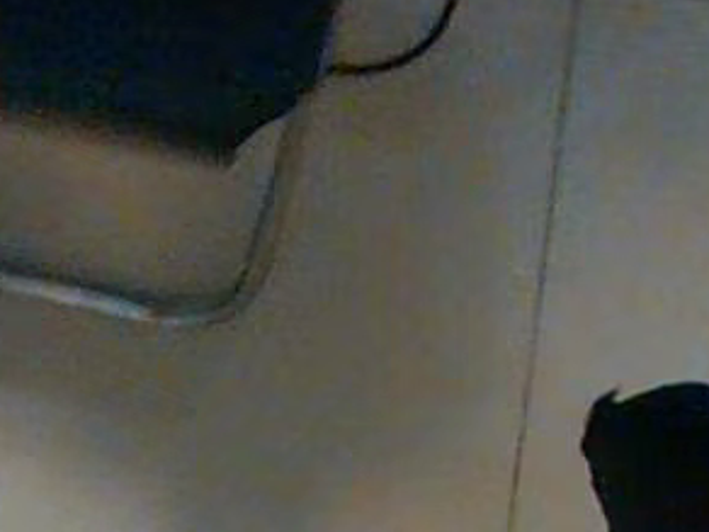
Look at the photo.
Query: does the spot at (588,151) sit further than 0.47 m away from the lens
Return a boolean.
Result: True
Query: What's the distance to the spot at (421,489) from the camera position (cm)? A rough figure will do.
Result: Estimated at 64 cm.
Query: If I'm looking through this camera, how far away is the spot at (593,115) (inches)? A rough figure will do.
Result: About 28 in.
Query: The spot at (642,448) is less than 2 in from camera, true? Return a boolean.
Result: False
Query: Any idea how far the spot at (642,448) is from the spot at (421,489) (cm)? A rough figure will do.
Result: That's roughly 56 cm.
